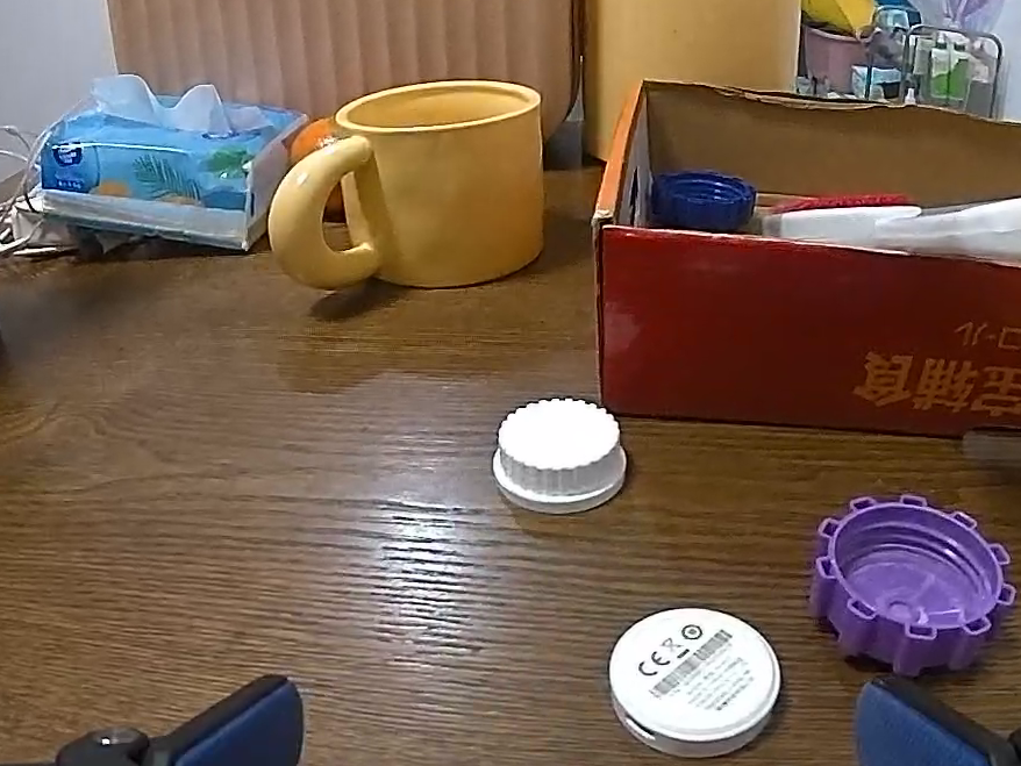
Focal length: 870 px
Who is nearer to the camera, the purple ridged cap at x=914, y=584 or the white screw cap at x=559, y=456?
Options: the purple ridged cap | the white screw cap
the purple ridged cap
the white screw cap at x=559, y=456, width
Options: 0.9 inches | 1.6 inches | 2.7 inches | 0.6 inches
1.6 inches
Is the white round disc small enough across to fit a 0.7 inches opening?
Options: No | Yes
No
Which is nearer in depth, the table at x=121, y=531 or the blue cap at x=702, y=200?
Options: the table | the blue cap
the table
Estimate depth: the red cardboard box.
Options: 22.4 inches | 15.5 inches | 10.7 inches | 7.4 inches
10.7 inches
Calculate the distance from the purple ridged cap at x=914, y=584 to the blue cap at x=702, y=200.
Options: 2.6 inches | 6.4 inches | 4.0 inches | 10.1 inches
10.1 inches
